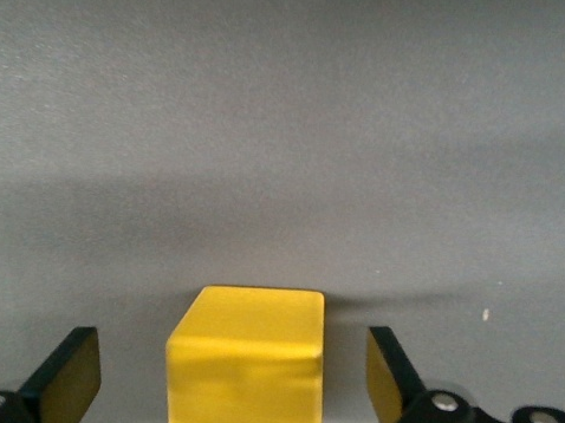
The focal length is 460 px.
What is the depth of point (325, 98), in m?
0.175
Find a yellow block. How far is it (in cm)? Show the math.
Position in the image: (244, 350)
Opposite edges: (167, 374), (322, 374)
Size in pixels = 322 - 167 = 155 px
True size ≈ 4.7 cm
Distance = focal length * true size / size in pixels = 460 * 4.7 / 155 = 13.9 cm
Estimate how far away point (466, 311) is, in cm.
18.4
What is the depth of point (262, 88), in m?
0.175
